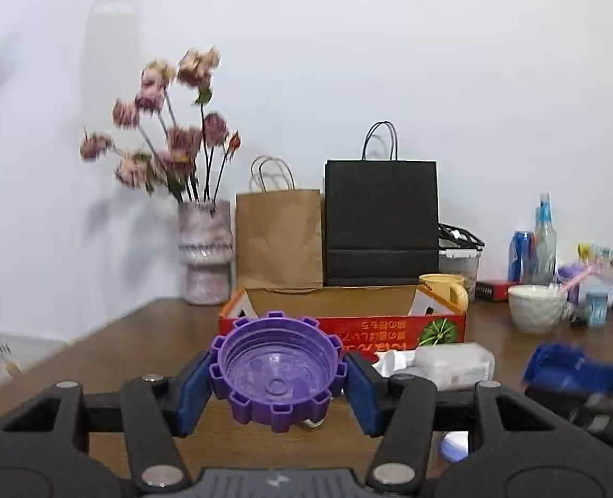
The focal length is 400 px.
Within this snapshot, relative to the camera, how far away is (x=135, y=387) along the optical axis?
9.4 centimetres

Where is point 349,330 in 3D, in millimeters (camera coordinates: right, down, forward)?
(56, 104, 495)

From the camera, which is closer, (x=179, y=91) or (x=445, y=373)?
(x=445, y=373)

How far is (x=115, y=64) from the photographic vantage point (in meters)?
0.961

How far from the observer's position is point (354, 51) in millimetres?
939

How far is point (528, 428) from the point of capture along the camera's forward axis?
7.7cm

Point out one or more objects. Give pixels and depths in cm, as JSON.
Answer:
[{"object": "purple toothed cap", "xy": [277, 375], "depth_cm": 14.5}, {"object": "blue cap", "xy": [557, 368], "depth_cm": 17.5}]

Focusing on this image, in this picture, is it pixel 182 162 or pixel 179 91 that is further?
pixel 179 91

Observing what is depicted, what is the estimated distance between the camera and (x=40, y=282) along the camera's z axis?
1.020 m

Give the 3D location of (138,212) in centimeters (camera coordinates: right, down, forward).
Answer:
(-45.1, -10.0, 99.4)

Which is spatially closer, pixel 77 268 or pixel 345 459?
pixel 345 459

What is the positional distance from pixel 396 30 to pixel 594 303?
81.5 cm

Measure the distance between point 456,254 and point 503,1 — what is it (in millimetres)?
792

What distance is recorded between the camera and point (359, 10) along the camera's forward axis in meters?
0.928

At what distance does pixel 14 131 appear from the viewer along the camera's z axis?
0.984m

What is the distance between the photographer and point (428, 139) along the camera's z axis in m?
0.951

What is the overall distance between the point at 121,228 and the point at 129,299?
0.200 m

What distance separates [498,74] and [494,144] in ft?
0.680
